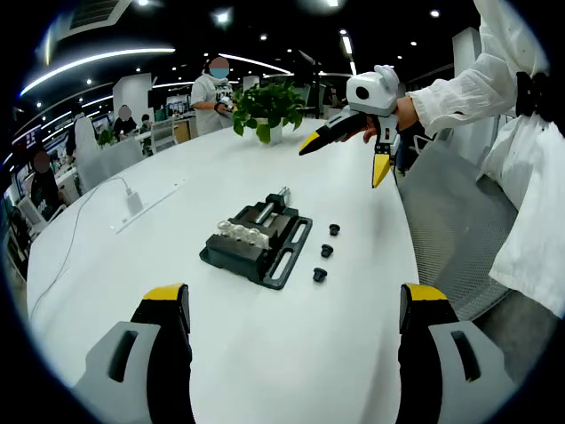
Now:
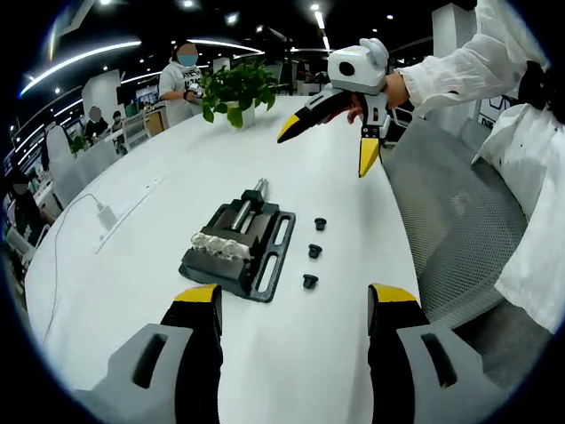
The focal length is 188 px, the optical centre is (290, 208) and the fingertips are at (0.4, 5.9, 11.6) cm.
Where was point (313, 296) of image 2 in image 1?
[321, 288]
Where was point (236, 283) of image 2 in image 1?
[253, 266]
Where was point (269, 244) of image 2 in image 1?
[286, 242]
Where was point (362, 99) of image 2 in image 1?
[375, 120]
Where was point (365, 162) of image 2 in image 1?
[377, 175]
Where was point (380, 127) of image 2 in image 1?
[391, 145]
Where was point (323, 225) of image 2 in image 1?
[337, 231]
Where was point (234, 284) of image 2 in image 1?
[250, 268]
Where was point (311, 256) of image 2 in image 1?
[323, 255]
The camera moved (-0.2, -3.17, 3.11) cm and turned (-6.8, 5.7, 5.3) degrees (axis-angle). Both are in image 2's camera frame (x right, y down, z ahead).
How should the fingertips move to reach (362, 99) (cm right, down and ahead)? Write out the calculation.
Match in image 1: (375, 120)
Lens distortion: too large to triangulate
Estimated depth ≈ 22.7 cm
Right of the camera ≈ 10.4 cm
Down from the camera ≈ -15.9 cm
From the fingertips = (right, down, depth) - fingertips = (10.4, -15.9, 22.7) - (0.4, 5.9, 11.6) = (10.0, -21.8, 11.1) cm
Between the fingers? no
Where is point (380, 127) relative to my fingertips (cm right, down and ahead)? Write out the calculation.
Match in image 1: (391, 145)
Lens distortion: too large to triangulate
Estimated depth ≈ 20.4 cm
Right of the camera ≈ 11.5 cm
Down from the camera ≈ -10.3 cm
From the fingertips = (right, down, depth) - fingertips = (11.5, -10.3, 20.4) - (0.4, 5.9, 11.6) = (11.1, -16.2, 8.8) cm
Between the fingers? no
